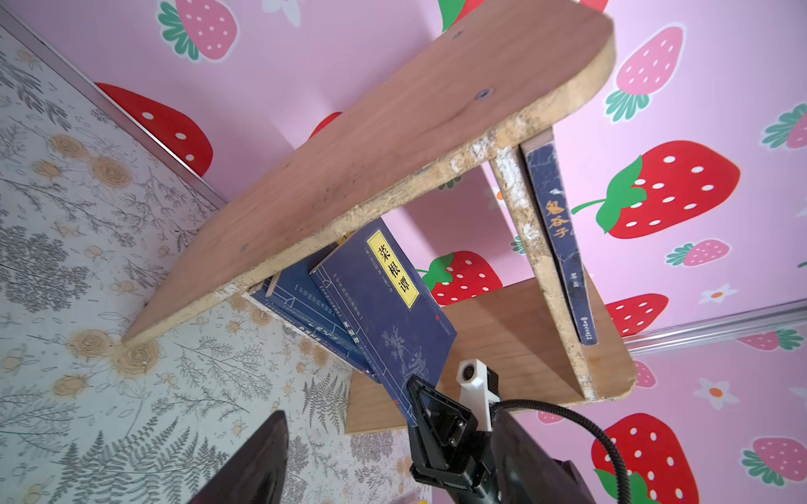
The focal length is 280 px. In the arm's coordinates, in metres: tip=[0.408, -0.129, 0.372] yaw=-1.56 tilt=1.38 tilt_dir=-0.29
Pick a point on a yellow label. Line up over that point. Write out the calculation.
Yellow label: pixel (407, 291)
Where the gripper would land: (47, 492)
Offset right in the picture ≈ 0.154 m
Offset up in the picture ≈ 0.181 m
Picture right, in the arm's axes = (cos(yaw), sin(yaw)) = (cos(-1.56), sin(-1.56)) = (0.011, -1.000)
Picture up, in the arm's axes = (-sin(yaw), cos(yaw)) = (1.000, 0.011)
Move = offset right · picture right + offset up · picture up = 0.154 · (0.011, -1.000) + 0.181 · (1.000, 0.011) = (0.183, -0.152) m
New position = tip + move = (0.408, -0.129) + (0.183, -0.152) = (0.591, -0.281) m
Length of the move = √(0.183² + (-0.152)²) = 0.238 m
Lined up to begin with (within 0.02 m)? 0.238 ≥ 0.02, so no
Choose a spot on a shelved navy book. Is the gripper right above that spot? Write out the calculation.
Shelved navy book: pixel (368, 280)
Where the gripper would land: (47, 492)
Offset right in the picture ≈ 0.090 m
Offset up in the picture ≈ 0.158 m
Picture right, in the arm's axes = (cos(yaw), sin(yaw)) = (cos(-1.56), sin(-1.56)) = (0.011, -1.000)
Picture up, in the arm's axes = (-sin(yaw), cos(yaw)) = (1.000, 0.011)
Move = offset right · picture right + offset up · picture up = 0.090 · (0.011, -1.000) + 0.158 · (1.000, 0.011) = (0.159, -0.088) m
New position = tip + move = (0.408, -0.129) + (0.159, -0.088) = (0.567, -0.217) m
Length of the move = √(0.159² + (-0.088)²) = 0.182 m
Lined up (within 0.02 m)? 0.182 ≥ 0.02, so no
